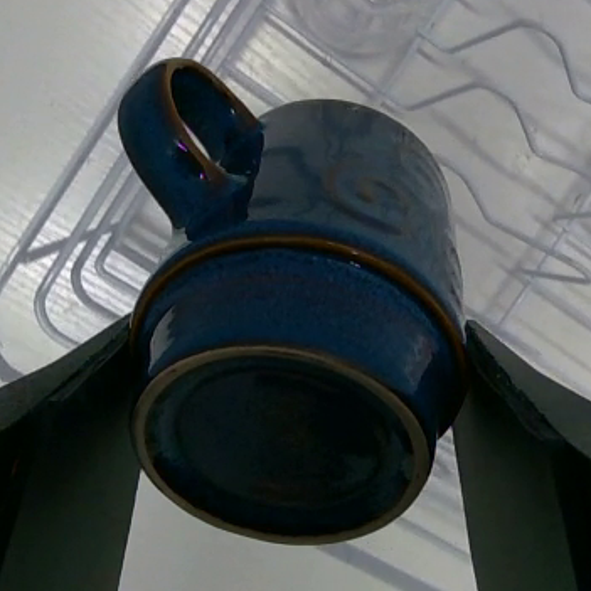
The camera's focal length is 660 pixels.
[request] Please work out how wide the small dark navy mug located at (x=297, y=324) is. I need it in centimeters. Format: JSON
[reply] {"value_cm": 5.8}
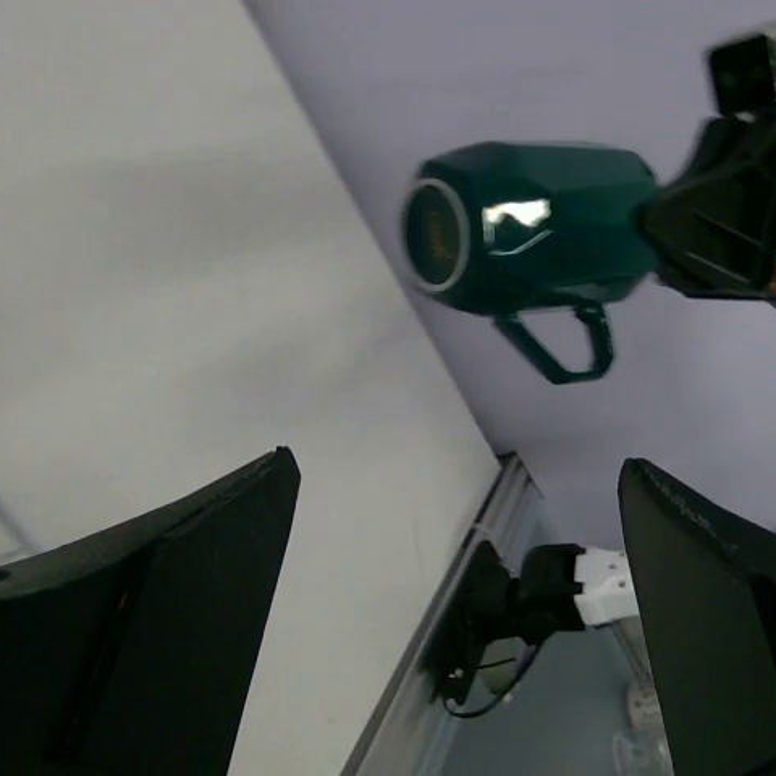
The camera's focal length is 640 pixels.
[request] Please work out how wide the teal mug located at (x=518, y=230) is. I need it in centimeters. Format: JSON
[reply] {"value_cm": 12.3}
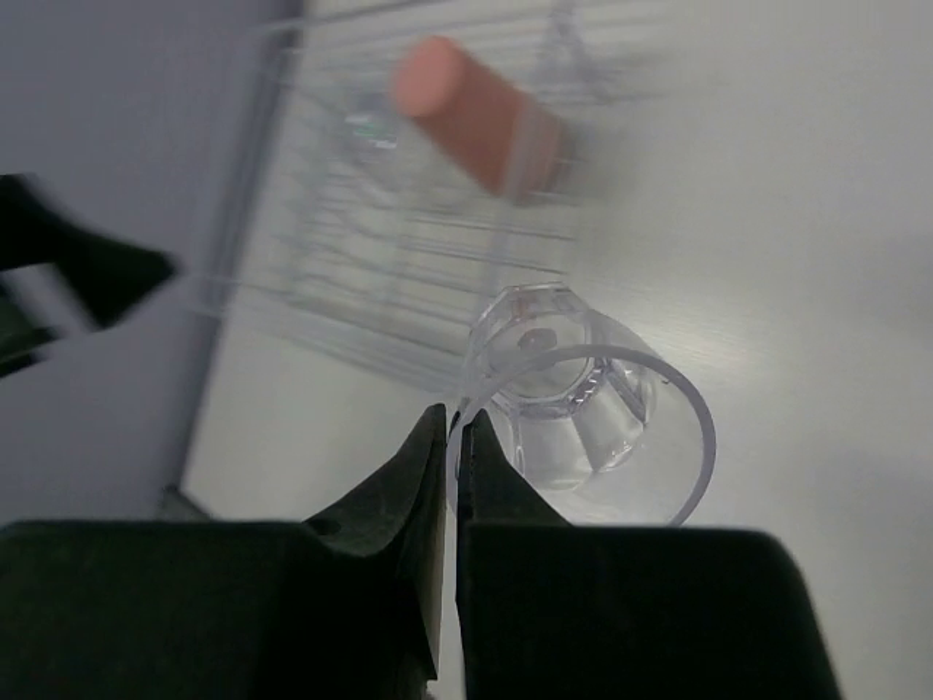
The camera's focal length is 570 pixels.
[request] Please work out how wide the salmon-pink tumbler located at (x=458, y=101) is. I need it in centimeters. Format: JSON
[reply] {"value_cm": 7.1}
